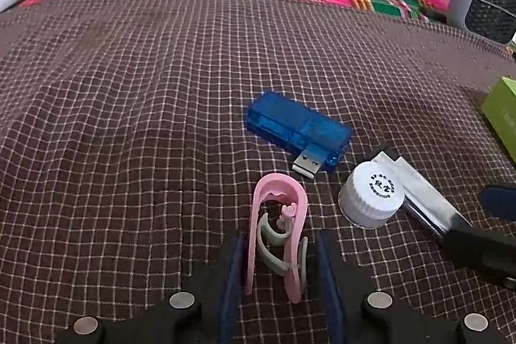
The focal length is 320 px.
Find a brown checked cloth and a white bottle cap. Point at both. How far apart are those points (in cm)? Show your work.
Brown checked cloth: pixel (53, 165), depth ≈ 13.1 cm
White bottle cap: pixel (371, 196), depth ≈ 13.0 cm
Offset in the image plane ≈ 15.0 cm
Depth offset = 13.1 - 13.0 = 0.1 cm
Distance = sqrt(offset in the image plane^2 + depth offset^2) = sqrt(15.0^2 + 0.1^2) = 15.0 cm
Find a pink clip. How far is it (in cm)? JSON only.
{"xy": [276, 186], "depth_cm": 12.8}
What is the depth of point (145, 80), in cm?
18.2
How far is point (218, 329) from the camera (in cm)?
7.1
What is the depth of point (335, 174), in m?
0.16
